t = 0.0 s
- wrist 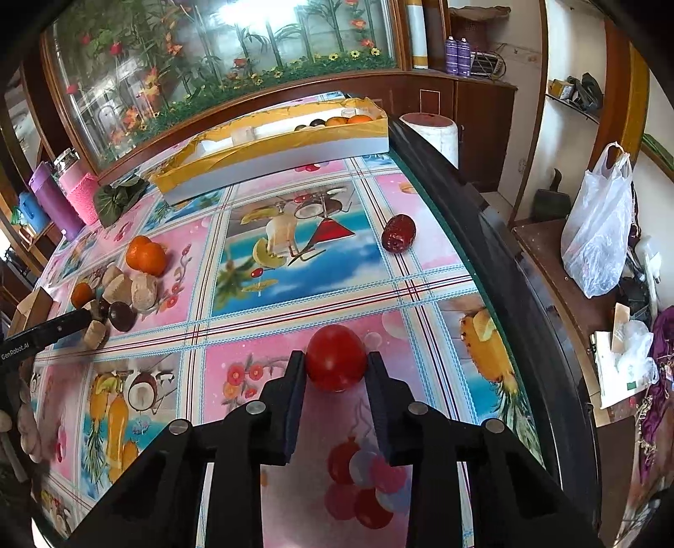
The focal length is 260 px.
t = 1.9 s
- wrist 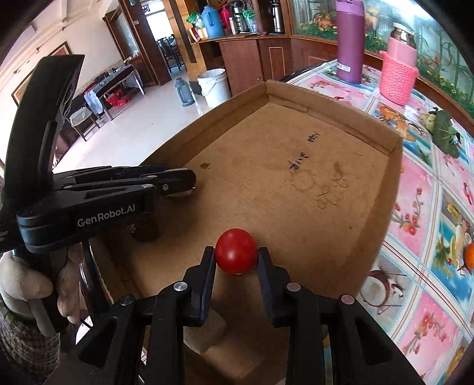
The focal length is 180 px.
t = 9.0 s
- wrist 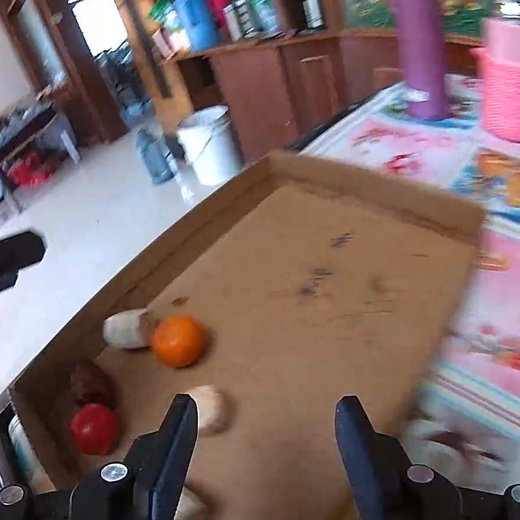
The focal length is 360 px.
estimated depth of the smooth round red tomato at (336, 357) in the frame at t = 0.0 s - 11 centimeters.
